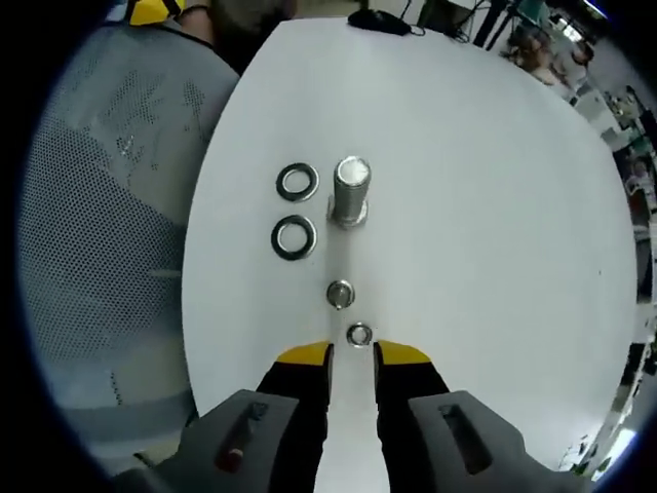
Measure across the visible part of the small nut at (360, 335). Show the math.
Real size ≈ 2.0 cm
Opposite edges: (346, 335), (372, 335)
Size in the image = 372 - 346 = 26 px
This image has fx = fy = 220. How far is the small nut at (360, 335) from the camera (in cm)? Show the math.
Distance from the camera = focal length * real size / size in the image = 220 * 2.0 / 26 = 16.9 cm
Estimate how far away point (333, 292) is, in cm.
16.3
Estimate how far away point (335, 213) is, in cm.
15.9
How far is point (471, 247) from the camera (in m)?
0.17
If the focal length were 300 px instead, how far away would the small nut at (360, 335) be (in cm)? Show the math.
Distance from the camera = focal length * real size / size in the image = 300 * 2.0 / 26 = 23.1 cm
